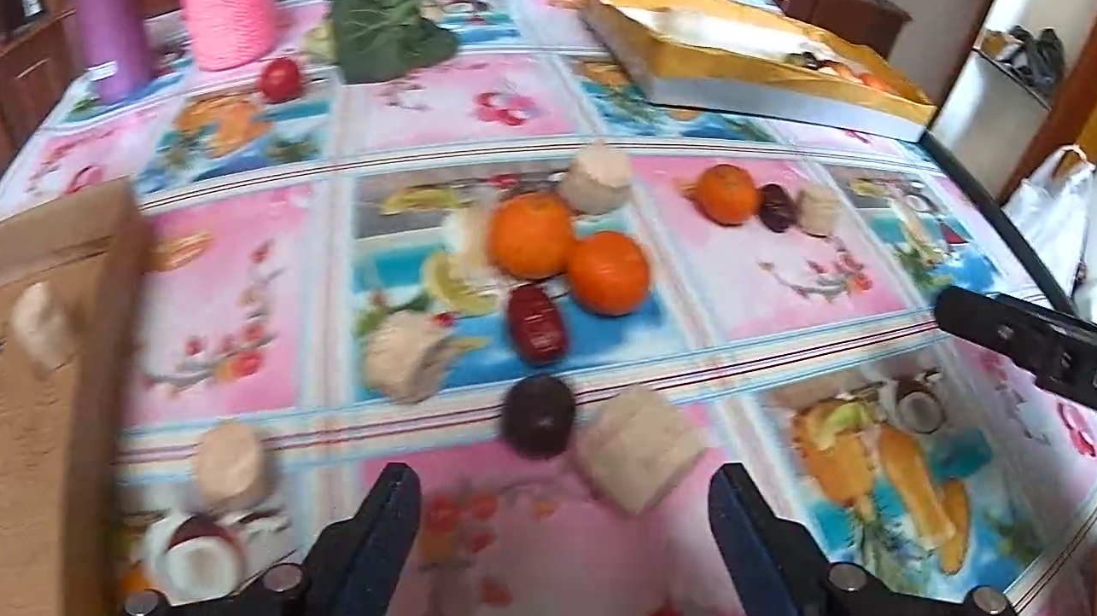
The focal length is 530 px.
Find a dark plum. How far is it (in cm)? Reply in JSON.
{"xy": [539, 417], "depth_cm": 15.7}
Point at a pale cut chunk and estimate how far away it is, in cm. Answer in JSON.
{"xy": [637, 454], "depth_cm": 14.8}
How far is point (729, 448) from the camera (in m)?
0.179
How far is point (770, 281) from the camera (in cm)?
23.7
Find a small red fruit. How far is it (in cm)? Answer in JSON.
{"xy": [280, 80], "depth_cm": 27.3}
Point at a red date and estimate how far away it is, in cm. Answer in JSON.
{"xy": [536, 323], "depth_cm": 18.1}
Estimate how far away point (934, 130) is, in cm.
106.0
